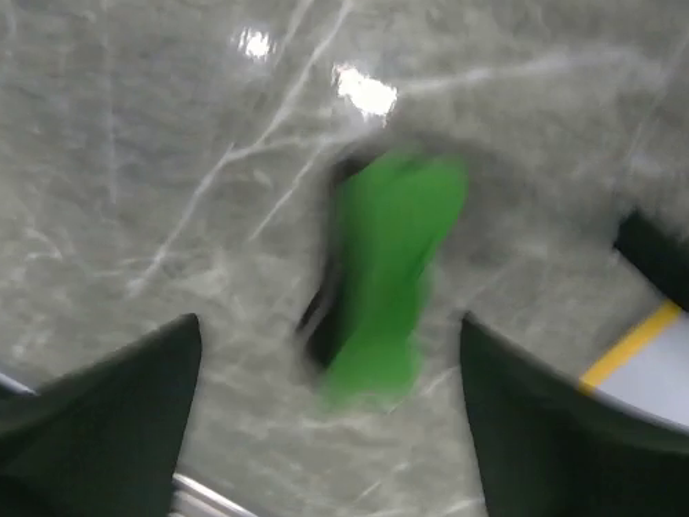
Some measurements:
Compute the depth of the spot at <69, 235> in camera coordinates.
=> 10.8 inches.
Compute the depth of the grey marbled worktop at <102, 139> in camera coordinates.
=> 9.4 inches.
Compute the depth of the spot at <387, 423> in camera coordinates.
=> 10.5 inches.
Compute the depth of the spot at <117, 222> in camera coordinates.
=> 10.2 inches.
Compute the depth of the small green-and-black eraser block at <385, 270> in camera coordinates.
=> 6.4 inches.
